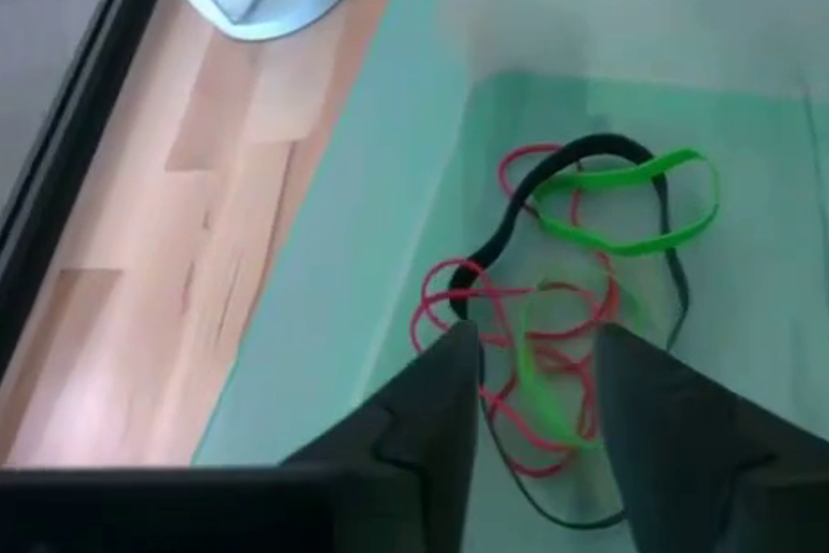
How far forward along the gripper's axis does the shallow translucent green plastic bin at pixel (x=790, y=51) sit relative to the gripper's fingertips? Around 12.9 centimeters
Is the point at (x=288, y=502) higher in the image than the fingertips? No
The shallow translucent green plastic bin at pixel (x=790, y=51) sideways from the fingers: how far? 10.2 centimeters right
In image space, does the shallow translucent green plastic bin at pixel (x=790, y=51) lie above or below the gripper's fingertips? Above
